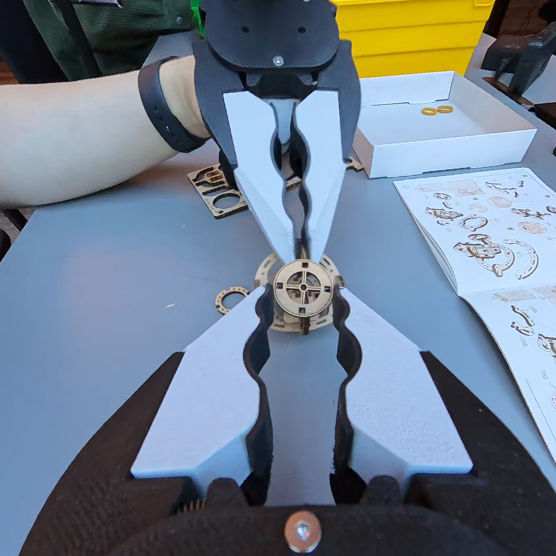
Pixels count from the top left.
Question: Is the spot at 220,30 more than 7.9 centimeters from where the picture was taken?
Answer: Yes

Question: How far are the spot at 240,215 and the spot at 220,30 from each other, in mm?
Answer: 138 millimeters

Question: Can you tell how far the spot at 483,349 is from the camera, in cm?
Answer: 18.0 centimeters

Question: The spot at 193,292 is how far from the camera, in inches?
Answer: 9.4 inches

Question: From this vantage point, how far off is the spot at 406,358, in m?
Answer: 0.085 meters

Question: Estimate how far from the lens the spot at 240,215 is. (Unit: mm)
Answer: 302 millimeters

